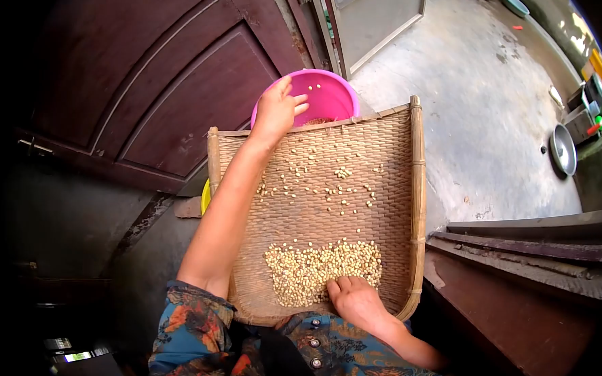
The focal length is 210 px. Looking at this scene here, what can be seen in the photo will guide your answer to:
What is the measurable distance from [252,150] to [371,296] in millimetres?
284

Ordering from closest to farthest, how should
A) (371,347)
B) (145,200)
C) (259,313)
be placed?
(371,347) < (259,313) < (145,200)

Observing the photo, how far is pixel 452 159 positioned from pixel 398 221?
74.2 cm

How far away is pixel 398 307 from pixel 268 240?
29.4cm

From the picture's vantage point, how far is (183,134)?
0.660 metres

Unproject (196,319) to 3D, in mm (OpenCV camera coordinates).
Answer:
(-125, 155, 188)

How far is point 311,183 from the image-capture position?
423 mm

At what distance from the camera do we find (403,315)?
26.3 cm

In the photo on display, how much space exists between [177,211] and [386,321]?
115.5 centimetres

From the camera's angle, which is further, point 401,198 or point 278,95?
point 401,198

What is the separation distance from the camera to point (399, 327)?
0.825 feet

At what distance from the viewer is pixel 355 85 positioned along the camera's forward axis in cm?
94.4

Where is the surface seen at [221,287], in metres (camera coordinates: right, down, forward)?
(-0.120, 0.147, 0.268)

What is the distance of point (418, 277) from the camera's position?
0.267 meters

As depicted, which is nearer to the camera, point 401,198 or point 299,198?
point 401,198

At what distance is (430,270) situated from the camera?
46.4 centimetres

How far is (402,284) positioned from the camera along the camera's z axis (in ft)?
1.008

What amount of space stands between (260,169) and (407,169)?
9.88 inches

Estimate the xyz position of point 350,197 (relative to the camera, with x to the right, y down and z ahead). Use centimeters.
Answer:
(9.7, 2.0, 40.4)

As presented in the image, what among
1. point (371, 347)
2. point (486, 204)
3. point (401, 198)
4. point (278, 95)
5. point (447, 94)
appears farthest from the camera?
point (447, 94)

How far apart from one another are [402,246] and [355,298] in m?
0.122

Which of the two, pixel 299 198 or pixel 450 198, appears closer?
pixel 299 198

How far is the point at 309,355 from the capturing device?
0.200 m
